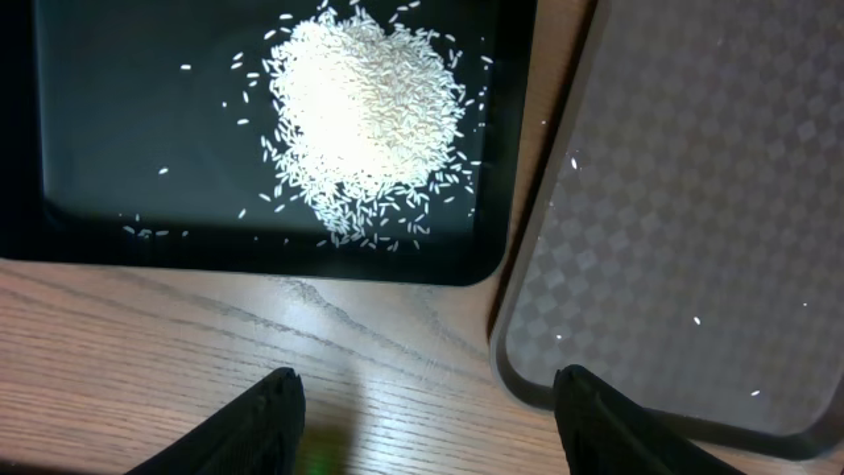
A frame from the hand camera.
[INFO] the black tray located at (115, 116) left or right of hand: Left
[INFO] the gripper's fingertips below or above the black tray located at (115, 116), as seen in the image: Below
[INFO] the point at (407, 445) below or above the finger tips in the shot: Below
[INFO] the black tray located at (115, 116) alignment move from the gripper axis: Left by 0.173 m and up by 0.029 m
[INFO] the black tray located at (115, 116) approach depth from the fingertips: 0.172 m
